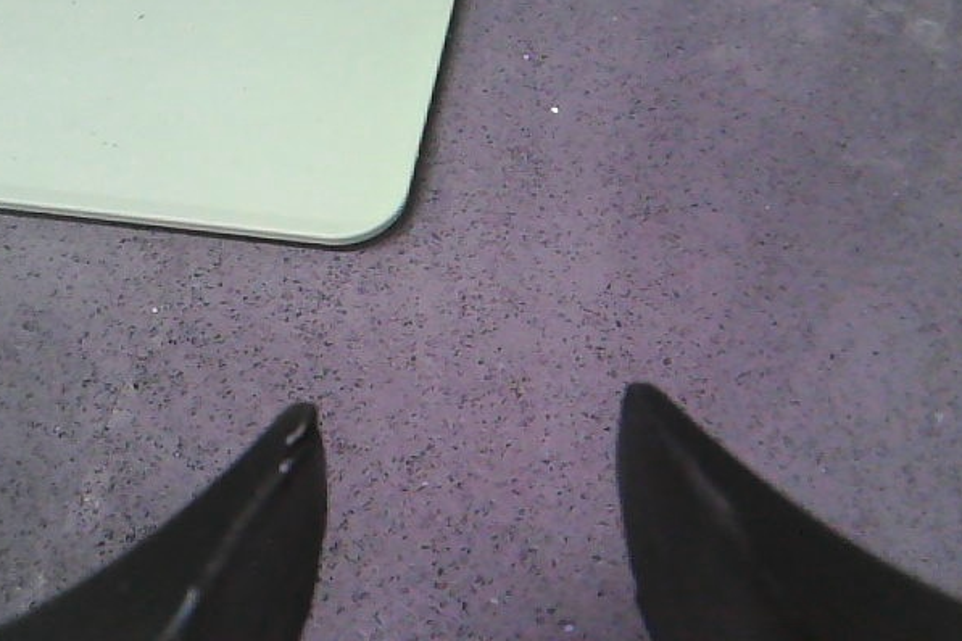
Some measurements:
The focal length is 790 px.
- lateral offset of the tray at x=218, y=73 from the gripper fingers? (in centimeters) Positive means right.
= -15.0
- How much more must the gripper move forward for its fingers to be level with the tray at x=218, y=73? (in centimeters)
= 37.6
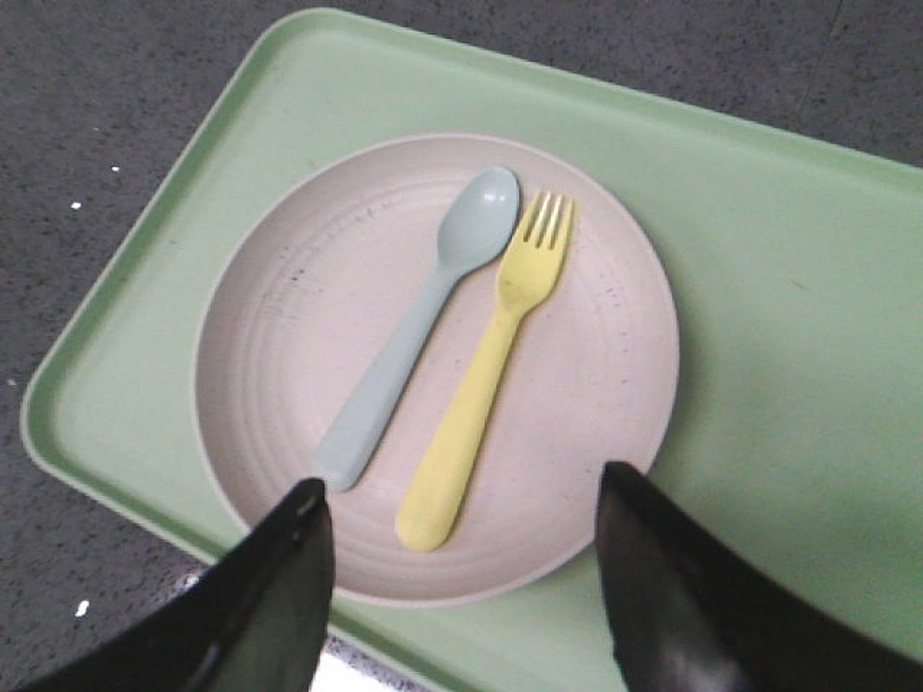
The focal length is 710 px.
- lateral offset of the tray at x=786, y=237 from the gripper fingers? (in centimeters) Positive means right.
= 13.7
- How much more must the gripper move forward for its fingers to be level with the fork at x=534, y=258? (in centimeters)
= 21.1
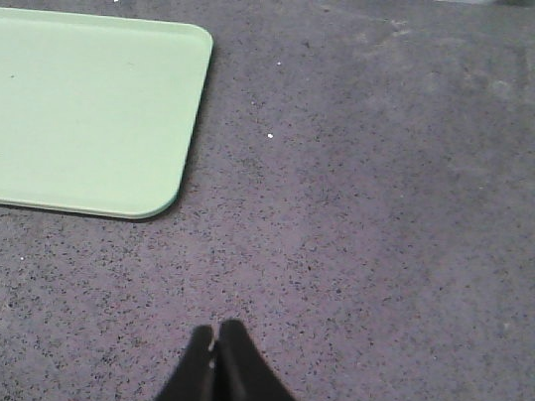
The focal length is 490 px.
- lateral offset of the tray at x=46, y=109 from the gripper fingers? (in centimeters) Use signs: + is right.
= -16.6
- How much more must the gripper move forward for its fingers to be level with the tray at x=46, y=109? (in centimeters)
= 37.7
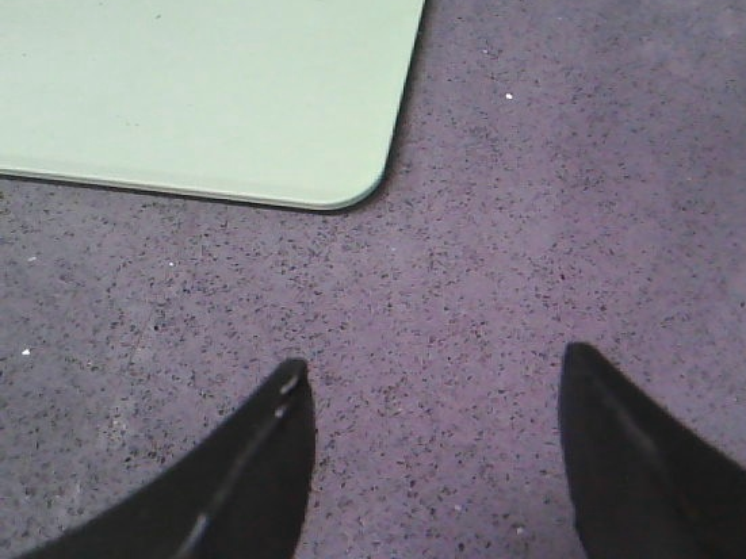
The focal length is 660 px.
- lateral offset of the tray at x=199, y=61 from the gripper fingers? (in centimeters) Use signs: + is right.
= -16.6
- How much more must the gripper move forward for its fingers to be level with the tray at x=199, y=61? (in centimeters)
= 37.8
